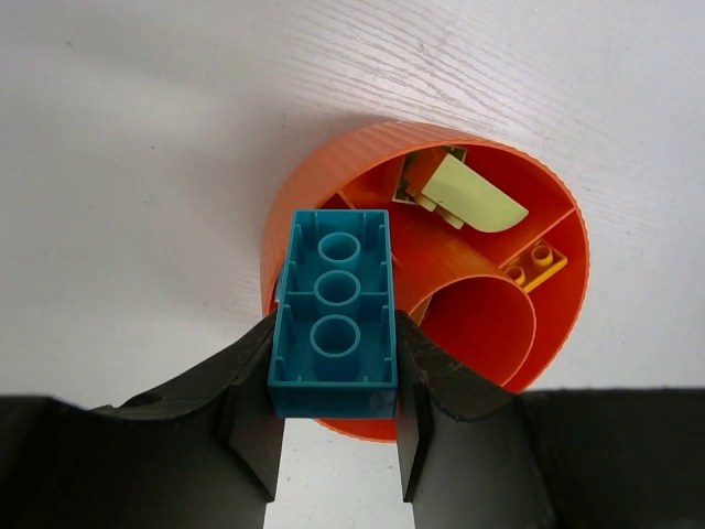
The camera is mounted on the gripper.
- Estimate the camera's range to the surface at (x=41, y=436).
- About 0.036 m.
- Tell me the distance between the camera and the surface at (x=156, y=186).
- Roughly 0.226 m from the viewpoint.
- Is the camera more than 0.4 m away from the surface at (x=567, y=217)?
- No
- If I'm looking through this camera, how far away is the surface at (x=584, y=86)?
- The surface at (x=584, y=86) sits about 0.261 m away.
- I want to know how far the surface at (x=85, y=305) is from the camera.
- About 0.243 m from the camera.
- Of the two, the surface at (x=477, y=308) and the surface at (x=308, y=245), which is closest to the camera?
- Going with the surface at (x=308, y=245).
- need distance the surface at (x=156, y=186) to the surface at (x=41, y=436)
- Straight line: 0.214 m.
